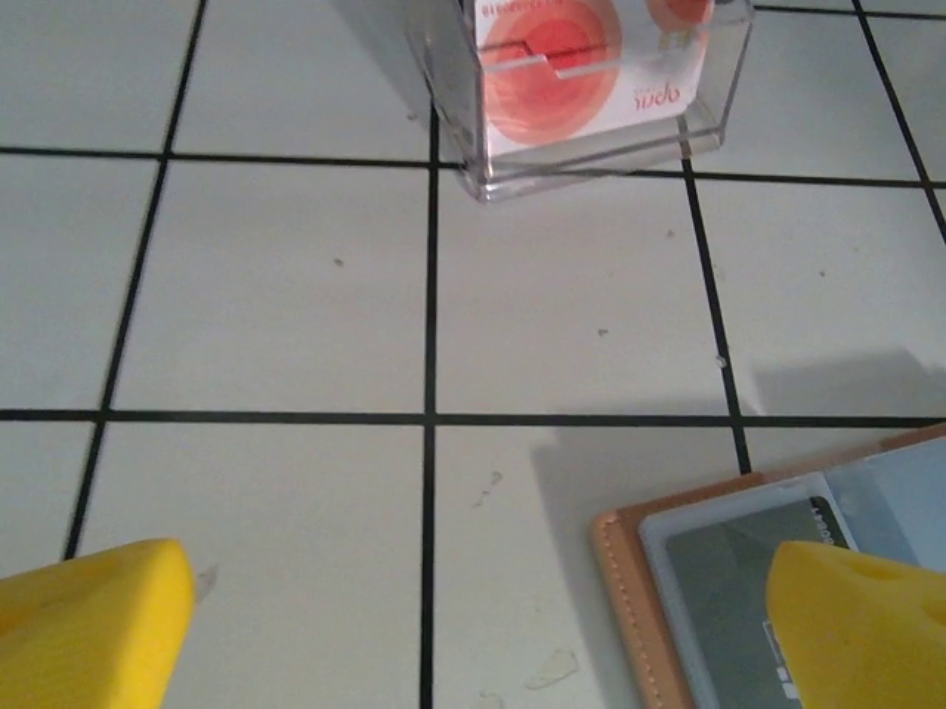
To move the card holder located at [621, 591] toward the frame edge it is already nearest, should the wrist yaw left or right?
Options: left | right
left

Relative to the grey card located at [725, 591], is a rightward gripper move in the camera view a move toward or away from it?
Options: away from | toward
toward

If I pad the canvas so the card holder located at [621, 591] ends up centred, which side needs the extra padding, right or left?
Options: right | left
right

